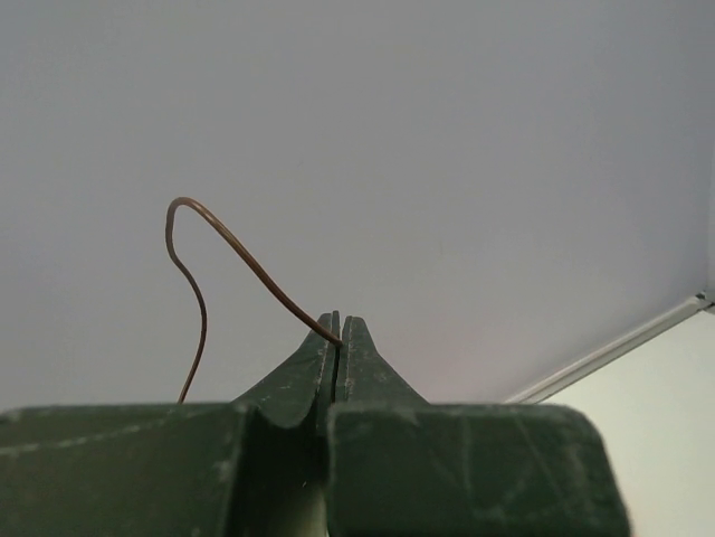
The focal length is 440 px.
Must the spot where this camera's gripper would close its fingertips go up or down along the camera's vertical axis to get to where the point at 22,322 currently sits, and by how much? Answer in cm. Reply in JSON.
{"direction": "down", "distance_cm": 3.6}

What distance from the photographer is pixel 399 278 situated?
2.023 feet

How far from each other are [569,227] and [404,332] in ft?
1.02

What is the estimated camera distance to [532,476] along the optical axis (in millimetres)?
30

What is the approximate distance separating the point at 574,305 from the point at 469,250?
255 mm

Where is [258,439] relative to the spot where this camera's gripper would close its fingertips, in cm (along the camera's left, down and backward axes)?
(0.4, -0.1, 10.8)

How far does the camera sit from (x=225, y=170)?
1.603ft

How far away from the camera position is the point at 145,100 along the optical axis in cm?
43.7

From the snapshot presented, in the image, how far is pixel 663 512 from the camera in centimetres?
52.6

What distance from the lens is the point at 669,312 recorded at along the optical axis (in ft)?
2.74

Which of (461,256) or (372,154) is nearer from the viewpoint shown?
(372,154)

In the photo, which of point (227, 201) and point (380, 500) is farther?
point (227, 201)

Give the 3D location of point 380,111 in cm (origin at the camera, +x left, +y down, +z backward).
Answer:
(-2.4, -19.7, -52.6)

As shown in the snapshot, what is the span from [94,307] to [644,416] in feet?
2.50

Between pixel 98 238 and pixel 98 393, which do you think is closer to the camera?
pixel 98 238

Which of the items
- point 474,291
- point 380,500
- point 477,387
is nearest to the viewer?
point 380,500

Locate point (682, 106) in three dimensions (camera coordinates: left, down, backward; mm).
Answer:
(-508, -266, -685)

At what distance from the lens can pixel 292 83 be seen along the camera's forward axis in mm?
480

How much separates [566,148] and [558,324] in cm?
29.9

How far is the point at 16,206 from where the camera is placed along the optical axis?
17.07 inches

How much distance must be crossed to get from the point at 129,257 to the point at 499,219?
1.618 ft

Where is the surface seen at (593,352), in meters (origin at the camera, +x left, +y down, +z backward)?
(-0.428, 0.143, -0.797)

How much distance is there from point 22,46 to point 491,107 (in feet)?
1.68

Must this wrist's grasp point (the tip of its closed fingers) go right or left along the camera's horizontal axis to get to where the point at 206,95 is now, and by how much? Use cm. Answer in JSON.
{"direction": "left", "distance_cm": 15.6}

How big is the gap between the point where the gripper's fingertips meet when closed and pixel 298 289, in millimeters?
427

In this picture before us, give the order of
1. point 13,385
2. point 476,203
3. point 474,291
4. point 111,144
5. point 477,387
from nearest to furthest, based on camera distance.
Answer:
point 111,144 → point 13,385 → point 476,203 → point 474,291 → point 477,387

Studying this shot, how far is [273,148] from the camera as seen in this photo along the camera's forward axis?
498mm
